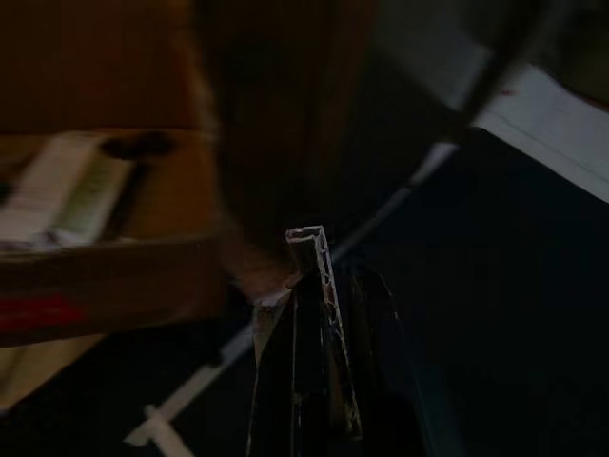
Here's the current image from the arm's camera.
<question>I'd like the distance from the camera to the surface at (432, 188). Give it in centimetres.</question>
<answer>about 101.0 cm</answer>
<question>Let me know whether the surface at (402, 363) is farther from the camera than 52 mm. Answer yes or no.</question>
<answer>yes</answer>
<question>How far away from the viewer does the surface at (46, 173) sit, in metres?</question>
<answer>about 0.420 m</answer>
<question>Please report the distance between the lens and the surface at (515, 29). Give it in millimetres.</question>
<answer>about 865 mm</answer>
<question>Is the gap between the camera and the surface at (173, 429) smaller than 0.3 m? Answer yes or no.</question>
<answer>no</answer>
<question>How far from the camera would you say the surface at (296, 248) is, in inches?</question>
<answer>about 4.1 in</answer>
